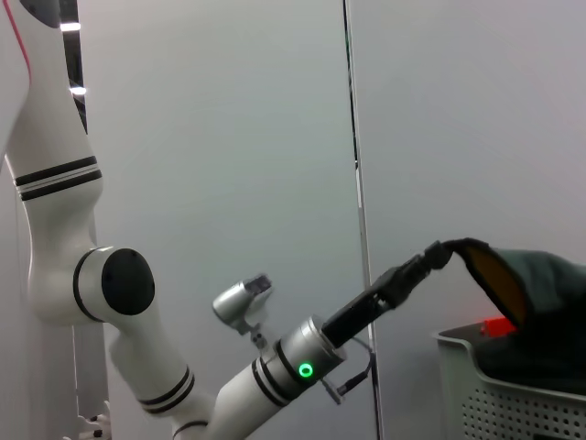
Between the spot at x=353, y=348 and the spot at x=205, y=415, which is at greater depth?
spot at x=353, y=348
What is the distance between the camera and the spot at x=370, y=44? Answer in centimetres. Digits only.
74.4
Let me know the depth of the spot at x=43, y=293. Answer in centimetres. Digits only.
47.1
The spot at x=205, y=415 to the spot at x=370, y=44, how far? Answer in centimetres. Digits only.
50.6
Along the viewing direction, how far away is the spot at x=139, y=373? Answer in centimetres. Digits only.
50.3
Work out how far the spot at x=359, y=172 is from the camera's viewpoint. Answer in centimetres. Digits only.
74.4
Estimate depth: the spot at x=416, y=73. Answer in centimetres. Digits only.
73.4
